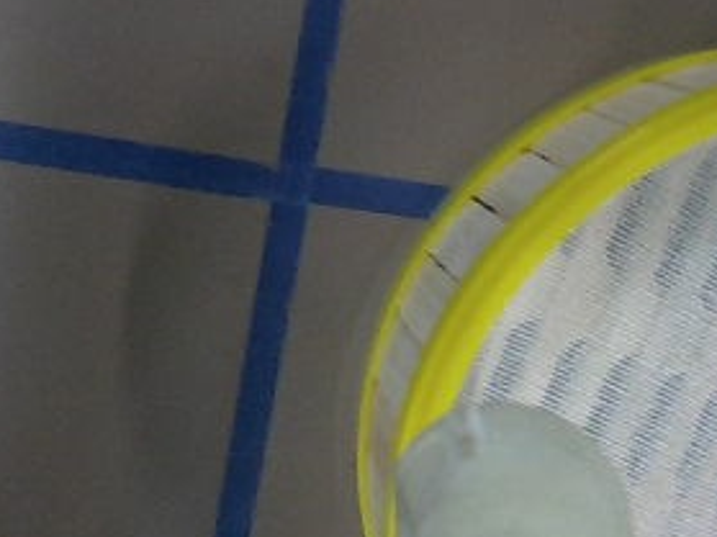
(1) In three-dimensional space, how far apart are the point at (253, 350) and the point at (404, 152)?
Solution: 6.7cm.
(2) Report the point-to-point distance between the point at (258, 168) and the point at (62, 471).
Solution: 9.7cm.
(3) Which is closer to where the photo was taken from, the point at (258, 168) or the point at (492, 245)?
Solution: The point at (492, 245).
